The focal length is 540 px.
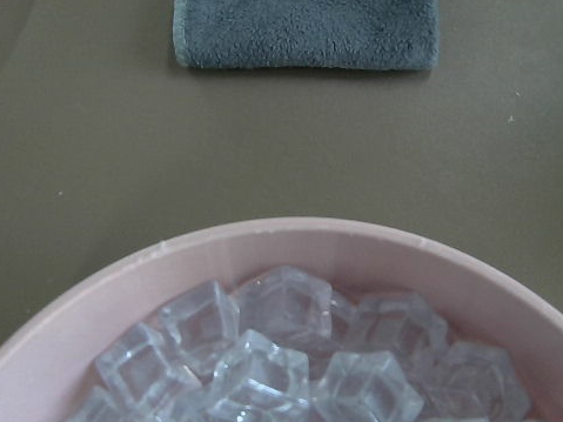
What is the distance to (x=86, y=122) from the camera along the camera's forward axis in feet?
0.862

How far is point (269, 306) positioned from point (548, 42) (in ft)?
0.631

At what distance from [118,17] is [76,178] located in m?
0.084

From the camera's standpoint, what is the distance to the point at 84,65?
270 millimetres

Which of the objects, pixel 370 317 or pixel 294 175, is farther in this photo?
pixel 294 175

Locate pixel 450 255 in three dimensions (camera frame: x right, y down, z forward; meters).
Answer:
(0.044, 0.012, 0.138)

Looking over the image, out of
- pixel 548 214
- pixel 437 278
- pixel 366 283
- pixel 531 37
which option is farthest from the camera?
pixel 531 37

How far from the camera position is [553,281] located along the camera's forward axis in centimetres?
23.0

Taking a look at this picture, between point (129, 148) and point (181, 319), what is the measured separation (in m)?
0.115

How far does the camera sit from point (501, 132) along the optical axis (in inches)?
9.74

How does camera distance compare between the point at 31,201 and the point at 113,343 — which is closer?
the point at 113,343

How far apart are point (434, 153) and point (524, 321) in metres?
0.122

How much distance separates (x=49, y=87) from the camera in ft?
0.880

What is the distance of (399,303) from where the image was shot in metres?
0.171

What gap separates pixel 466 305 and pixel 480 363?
2.4 cm

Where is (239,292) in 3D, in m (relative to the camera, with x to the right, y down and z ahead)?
(-0.013, 0.026, 0.172)

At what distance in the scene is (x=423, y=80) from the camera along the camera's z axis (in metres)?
0.256

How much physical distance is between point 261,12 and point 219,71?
1.33 inches

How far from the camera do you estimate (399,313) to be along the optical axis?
0.171 metres

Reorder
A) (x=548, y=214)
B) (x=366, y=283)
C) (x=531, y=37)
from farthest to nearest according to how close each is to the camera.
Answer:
1. (x=531, y=37)
2. (x=548, y=214)
3. (x=366, y=283)

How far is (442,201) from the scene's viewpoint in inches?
9.52

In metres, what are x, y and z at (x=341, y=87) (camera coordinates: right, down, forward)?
(0.029, -0.059, 0.258)
